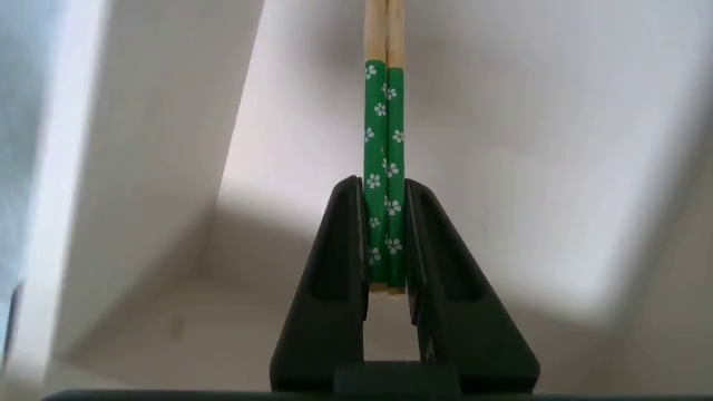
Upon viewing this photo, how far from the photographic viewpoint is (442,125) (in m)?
0.275

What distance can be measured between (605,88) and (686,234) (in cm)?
11.1

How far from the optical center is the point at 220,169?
28.6 centimetres

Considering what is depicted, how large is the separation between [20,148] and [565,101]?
3.073ft

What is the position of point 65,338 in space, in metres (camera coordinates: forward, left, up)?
(0.181, 0.143, -0.068)

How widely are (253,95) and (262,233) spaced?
110 mm

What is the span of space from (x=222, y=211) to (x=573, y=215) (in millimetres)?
275

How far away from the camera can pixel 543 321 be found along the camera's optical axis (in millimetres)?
293

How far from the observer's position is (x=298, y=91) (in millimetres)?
280

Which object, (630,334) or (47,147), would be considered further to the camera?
(630,334)

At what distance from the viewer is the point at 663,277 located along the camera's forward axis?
249 millimetres

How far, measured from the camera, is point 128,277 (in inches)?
8.52

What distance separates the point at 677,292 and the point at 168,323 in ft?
1.075

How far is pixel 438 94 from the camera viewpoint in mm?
271

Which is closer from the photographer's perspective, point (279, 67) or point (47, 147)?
point (47, 147)

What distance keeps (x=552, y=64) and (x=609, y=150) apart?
0.249 ft

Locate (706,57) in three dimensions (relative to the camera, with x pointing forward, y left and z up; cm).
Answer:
(24.1, -23.6, 9.6)

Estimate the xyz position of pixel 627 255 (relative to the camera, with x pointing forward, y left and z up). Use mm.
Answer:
(273, -207, -42)

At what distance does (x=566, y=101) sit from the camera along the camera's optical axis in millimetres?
259

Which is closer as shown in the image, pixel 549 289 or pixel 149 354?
pixel 149 354

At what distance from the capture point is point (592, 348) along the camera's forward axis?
291 mm
